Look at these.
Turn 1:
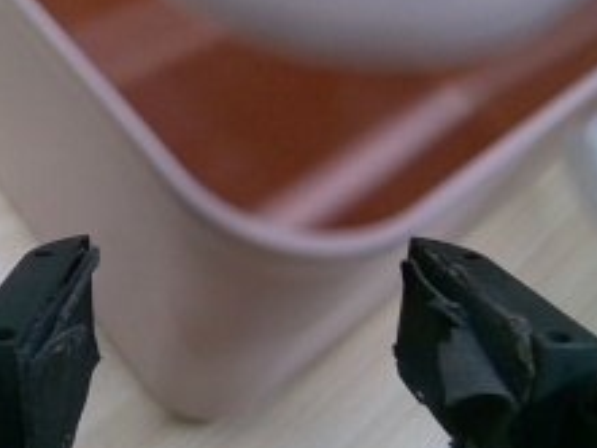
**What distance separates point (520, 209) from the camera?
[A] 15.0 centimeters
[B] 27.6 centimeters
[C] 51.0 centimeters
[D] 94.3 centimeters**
[B]

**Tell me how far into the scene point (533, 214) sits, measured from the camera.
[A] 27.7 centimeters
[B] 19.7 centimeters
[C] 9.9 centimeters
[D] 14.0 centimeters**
[A]

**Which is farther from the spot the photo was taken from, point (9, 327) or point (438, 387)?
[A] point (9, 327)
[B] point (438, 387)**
[B]

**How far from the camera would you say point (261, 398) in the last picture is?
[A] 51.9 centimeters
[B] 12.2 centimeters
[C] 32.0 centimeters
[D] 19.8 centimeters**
[D]

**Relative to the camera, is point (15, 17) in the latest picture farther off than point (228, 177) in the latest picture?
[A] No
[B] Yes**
[A]

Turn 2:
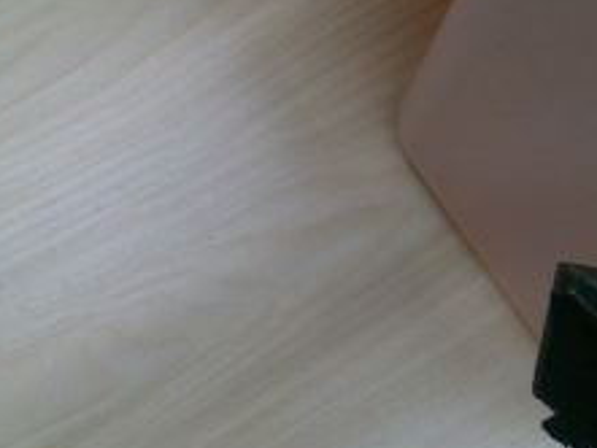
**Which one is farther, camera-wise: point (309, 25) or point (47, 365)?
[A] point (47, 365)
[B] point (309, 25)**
[B]

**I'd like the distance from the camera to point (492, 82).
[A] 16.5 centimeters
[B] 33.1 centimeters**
[A]

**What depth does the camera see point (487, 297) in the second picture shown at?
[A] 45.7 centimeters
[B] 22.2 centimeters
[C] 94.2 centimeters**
[B]

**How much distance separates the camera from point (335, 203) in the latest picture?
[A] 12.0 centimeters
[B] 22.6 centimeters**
[B]

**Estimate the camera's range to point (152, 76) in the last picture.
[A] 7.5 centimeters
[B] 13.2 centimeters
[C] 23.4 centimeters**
[C]

